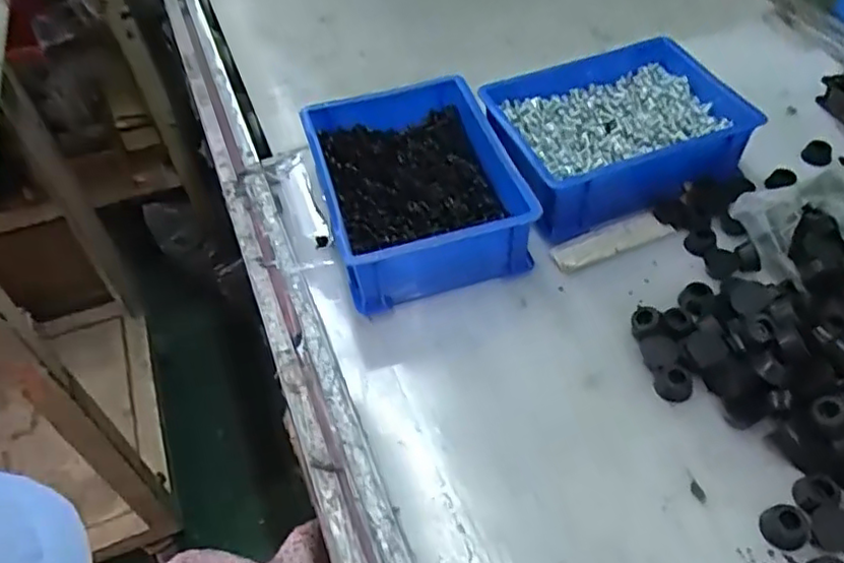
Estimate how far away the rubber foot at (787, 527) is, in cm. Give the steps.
Edges: (758, 526), (809, 526)
Physical span ~ 2.9 cm
Span in pixels = 809 - 758 = 51 px
Focal length ~ 670 px
Distance = focal length * physical span / span in pixels = 670 * 2.9 / 51 = 38.1 cm
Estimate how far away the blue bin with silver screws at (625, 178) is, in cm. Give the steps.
Edges: (536, 197), (755, 106)
Physical span ~ 21.0 cm
Span in pixels = sqrt((755 - 536)**2 + (197 - 106)**2) = 237 px
Distance = focal length * physical span / span in pixels = 670 * 21.0 / 237 = 59.4 cm
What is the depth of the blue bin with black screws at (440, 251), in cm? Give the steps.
Edges: (394, 88), (451, 290)
Physical span ~ 17.1 cm
Span in pixels = sqrt((451 - 394)**2 + (290 - 88)**2) = 210 px
Distance = focal length * physical span / span in pixels = 670 * 17.1 / 210 = 54.6 cm
